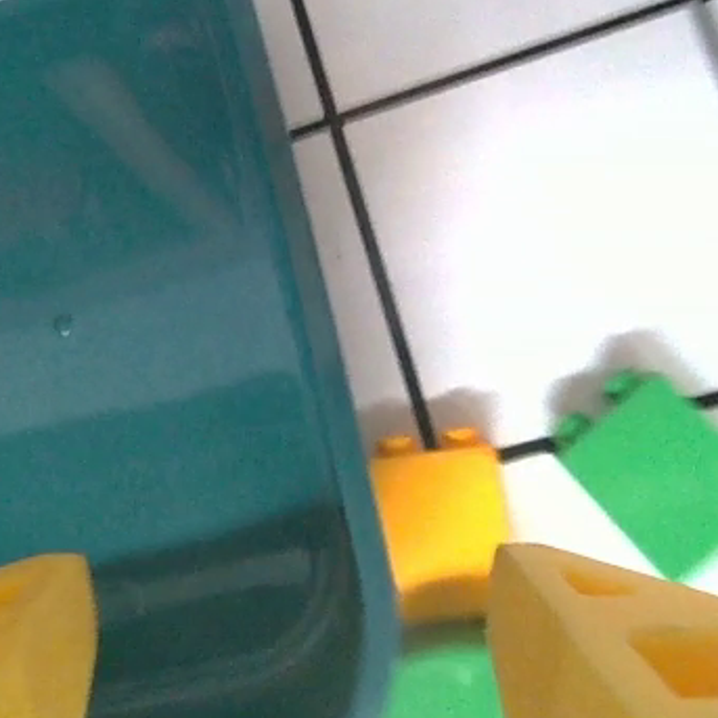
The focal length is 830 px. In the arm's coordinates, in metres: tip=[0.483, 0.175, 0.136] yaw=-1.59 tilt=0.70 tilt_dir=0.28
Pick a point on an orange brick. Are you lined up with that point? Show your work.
Orange brick: at (438, 511)
Where the gripper would land if lowered straight down: (365, 541)
Gap right in the image: about 0.009 m
Gap up in the image: about 0.001 m
Image right, in the arm's axes = (cos(yaw), sin(yaw)) = (cos(-1.59), sin(-1.59)) = (-0.019, -1.000)
Image up, in the arm's axes = (-sin(yaw), cos(yaw)) = (1.000, -0.019)
Move = gap right * image right + gap up * image up = 0.009 * (-0.019, -1.000) + 0.001 * (1.000, -0.019) = (0.001, -0.009) m
Target = tip + move = (0.483, 0.175) + (0.001, -0.009) = (0.484, 0.166) m
Distance to move = sqrt(0.001^2 + (-0.009)^2) = 0.009 m
Lined up (within 0.02 m)? 0.009 < 0.02, so yes
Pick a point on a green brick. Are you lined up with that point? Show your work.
Green brick: at (664, 474)
Where the gripper would land if lowered straight down: (365, 541)
Gap right in the image: about 0.060 m
Gap up in the image: about 0.009 m
Image right, in the arm's axes = (cos(yaw), sin(yaw)) = (cos(-1.59), sin(-1.59)) = (-0.019, -1.000)
Image up, in the arm's axes = (-sin(yaw), cos(yaw)) = (1.000, -0.019)
Move = gap right * image right + gap up * image up = 0.060 * (-0.019, -1.000) + 0.009 * (1.000, -0.019) = (0.008, -0.060) m
Target = tip + move = (0.483, 0.175) + (0.008, -0.060) = (0.491, 0.115) m
Distance to move = sqrt(0.008^2 + (-0.060)^2) = 0.061 m
Lined up (within 0.02 m)? 0.061 >= 0.02, so no
